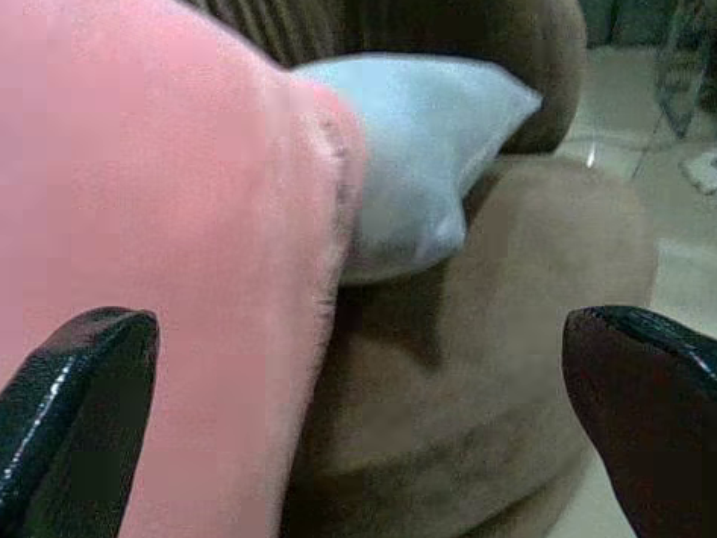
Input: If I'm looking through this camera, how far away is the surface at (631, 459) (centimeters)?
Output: 8.9
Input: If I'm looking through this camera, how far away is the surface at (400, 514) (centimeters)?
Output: 46.6
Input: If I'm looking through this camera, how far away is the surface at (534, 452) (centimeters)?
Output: 52.7
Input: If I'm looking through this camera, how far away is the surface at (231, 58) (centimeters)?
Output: 24.2
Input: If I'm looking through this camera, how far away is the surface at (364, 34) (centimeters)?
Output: 85.3
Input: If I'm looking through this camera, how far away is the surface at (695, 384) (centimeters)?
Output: 7.5
